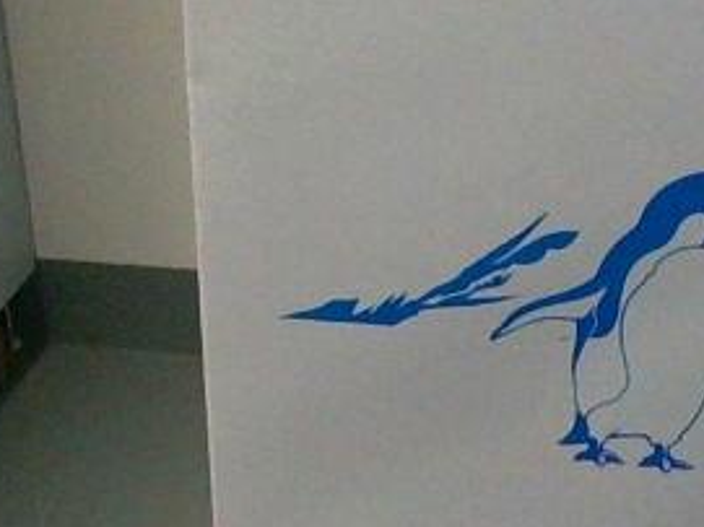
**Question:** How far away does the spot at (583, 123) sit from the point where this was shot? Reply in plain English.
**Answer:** That's 36.2 cm.

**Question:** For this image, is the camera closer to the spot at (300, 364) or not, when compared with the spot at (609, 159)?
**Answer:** No.

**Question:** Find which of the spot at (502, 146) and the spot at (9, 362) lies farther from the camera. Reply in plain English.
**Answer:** The farther one is the spot at (9, 362).

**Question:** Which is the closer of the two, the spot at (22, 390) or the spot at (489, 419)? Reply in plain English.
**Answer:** The spot at (489, 419) sits closer.

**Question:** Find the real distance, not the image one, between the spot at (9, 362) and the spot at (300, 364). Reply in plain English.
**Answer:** It comes to 74.0 cm.

